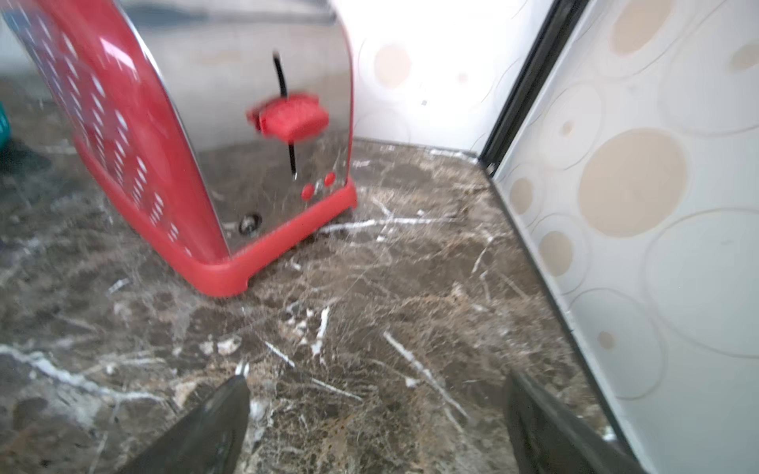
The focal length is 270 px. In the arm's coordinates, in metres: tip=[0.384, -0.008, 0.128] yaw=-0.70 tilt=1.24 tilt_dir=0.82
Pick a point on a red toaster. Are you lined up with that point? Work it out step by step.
Red toaster: pixel (204, 94)
Spot straight below the gripper: (350, 445)
Gap right in the image ≈ -0.101 m
Gap up in the image ≈ 0.115 m
Image right, in the arm's axes = (cos(yaw), sin(yaw)) = (cos(-0.70), sin(-0.70)) = (0.765, -0.644)
Image up, in the arm's axes = (-sin(yaw), cos(yaw)) = (0.644, 0.765)
Move = gap right × image right + gap up × image up = -0.101 × (0.765, -0.644) + 0.115 × (0.644, 0.765) = (-0.003, 0.153) m
Goal = tip + move = (0.384, -0.008) + (-0.003, 0.153) = (0.381, 0.145) m
Length of the move = √((-0.003)² + 0.153²) = 0.153 m
Lined up (within 0.02 m)? 0.153 ≥ 0.02, so no
